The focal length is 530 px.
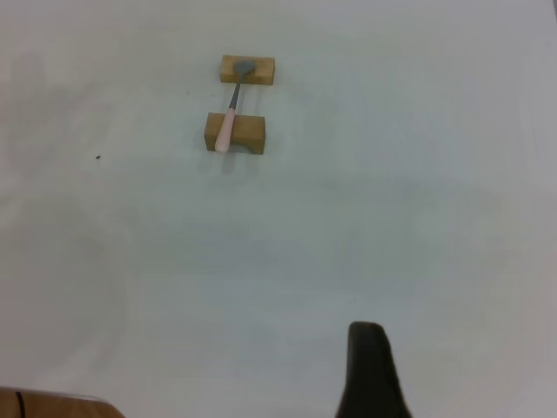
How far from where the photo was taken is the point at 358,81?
0.61 m

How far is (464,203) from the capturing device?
0.54m

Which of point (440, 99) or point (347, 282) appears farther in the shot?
point (440, 99)

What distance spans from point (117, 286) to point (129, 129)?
0.593ft

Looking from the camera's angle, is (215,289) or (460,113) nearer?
(215,289)

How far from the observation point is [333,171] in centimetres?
55.7

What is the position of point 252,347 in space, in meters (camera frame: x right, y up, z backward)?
(-0.019, -0.118, -0.467)

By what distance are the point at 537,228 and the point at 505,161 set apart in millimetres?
81

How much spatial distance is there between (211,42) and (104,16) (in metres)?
0.14

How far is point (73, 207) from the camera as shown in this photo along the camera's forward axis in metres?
0.53

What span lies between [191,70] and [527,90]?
38.8 centimetres

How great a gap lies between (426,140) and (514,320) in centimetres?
20.7

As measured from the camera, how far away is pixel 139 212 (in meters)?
0.53

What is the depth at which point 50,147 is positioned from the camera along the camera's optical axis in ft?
1.85

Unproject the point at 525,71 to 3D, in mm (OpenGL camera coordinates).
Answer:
(295, 166, -627)

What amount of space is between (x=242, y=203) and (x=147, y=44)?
9.70 inches

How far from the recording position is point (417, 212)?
1.754ft

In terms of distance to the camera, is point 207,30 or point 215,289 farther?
point 207,30

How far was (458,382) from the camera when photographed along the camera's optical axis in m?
0.46

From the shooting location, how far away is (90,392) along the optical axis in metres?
0.45

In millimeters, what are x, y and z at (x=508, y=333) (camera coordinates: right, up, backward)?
(209, -108, -476)
